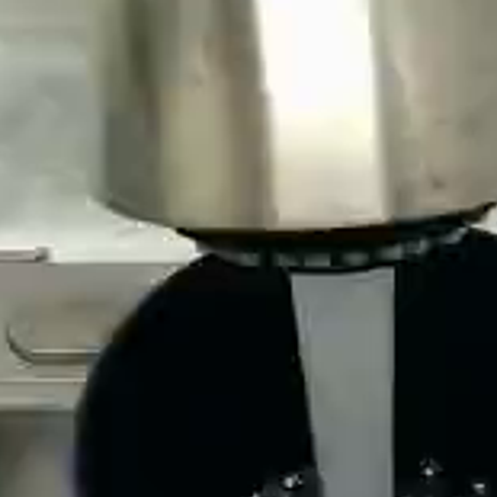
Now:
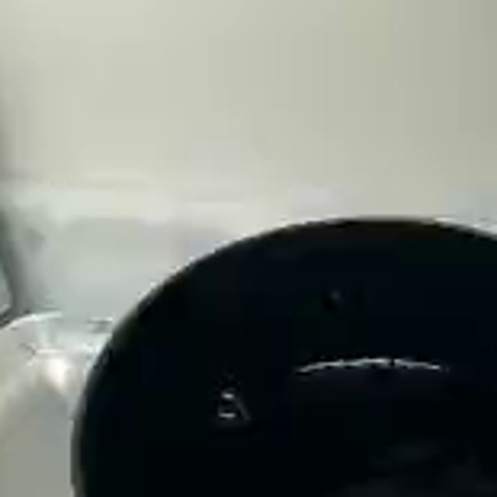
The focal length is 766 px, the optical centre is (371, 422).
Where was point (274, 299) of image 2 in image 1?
moved
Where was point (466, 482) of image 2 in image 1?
moved
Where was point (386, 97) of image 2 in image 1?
out of view
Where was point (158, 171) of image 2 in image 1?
out of view
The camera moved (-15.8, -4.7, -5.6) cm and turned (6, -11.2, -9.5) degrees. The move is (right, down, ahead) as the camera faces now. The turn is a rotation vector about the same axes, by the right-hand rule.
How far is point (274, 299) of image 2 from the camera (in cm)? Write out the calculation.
Match in image 1: it moved, so can't triangulate
Depth ≈ 13.6 cm
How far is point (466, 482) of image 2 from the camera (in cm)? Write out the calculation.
Match in image 1: it moved, so can't triangulate
Depth ≈ 15.9 cm
